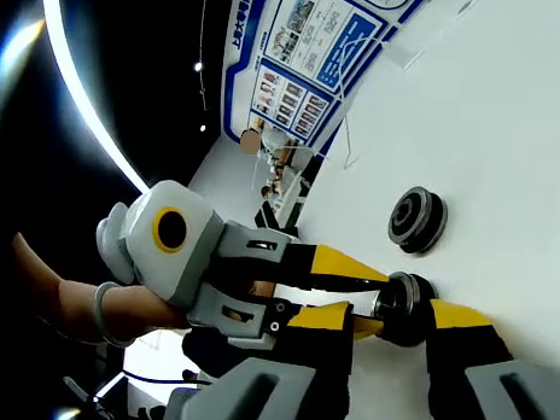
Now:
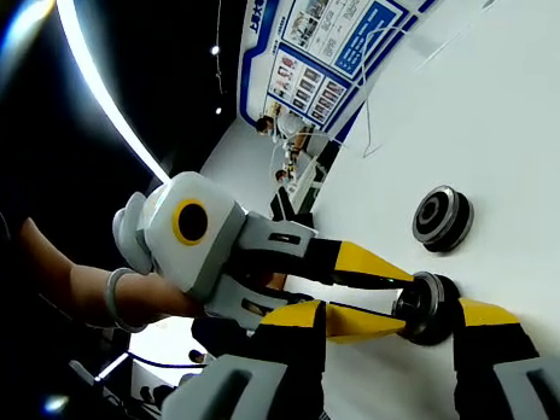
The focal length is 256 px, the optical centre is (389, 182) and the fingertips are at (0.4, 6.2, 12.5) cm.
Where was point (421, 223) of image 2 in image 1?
[396, 225]
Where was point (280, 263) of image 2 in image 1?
[258, 270]
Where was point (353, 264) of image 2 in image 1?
[328, 267]
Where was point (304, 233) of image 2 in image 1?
[281, 239]
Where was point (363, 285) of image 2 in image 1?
[341, 288]
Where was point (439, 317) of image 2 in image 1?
[414, 317]
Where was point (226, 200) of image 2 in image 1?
[204, 209]
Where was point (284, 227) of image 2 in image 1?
[261, 234]
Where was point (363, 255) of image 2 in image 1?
[339, 257]
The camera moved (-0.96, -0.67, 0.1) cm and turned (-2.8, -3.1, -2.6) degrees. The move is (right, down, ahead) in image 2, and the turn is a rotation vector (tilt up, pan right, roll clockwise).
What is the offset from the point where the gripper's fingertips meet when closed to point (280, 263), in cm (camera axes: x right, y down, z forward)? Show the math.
Same point in image 1: (258, 270)
Lens distortion: too large to triangulate
Depth ≈ 15.3 cm
Right of the camera ≈ -7.3 cm
Down from the camera ≈ 5.4 cm
Offset = (right, down, depth) − fingertips = (-7.3, 5.4, 15.3) − (0.4, 6.2, 12.5) = (-7.7, -0.8, 2.8) cm
Between the fingers? no
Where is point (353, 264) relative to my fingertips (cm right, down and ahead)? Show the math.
Same point in image 1: (328, 267)
Lens distortion: too large to triangulate
Depth ≈ 13.9 cm
Right of the camera ≈ -2.1 cm
Down from the camera ≈ 4.7 cm
Offset = (right, down, depth) − fingertips = (-2.1, 4.7, 13.9) − (0.4, 6.2, 12.5) = (-2.5, -1.5, 1.4) cm
Between the fingers? maybe
